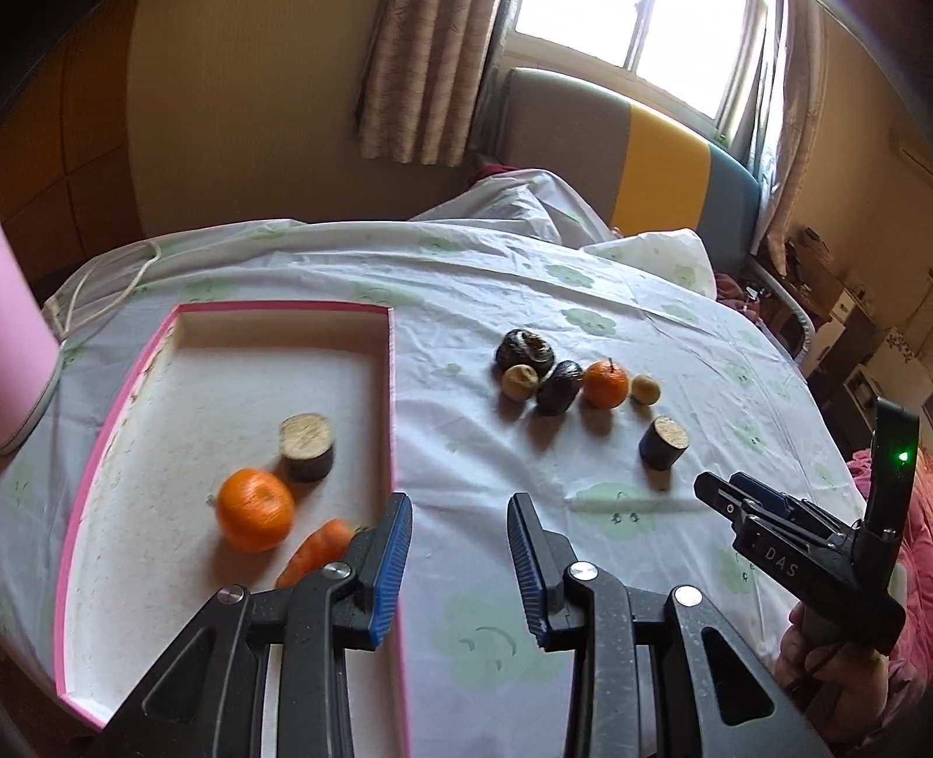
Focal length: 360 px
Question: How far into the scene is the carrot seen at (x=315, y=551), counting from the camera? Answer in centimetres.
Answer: 14.7 centimetres

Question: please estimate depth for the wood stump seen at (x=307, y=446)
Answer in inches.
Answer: 6.9 inches

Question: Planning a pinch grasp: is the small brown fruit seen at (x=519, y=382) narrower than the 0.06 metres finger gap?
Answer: yes

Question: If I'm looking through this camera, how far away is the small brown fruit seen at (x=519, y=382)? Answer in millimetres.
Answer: 250 millimetres

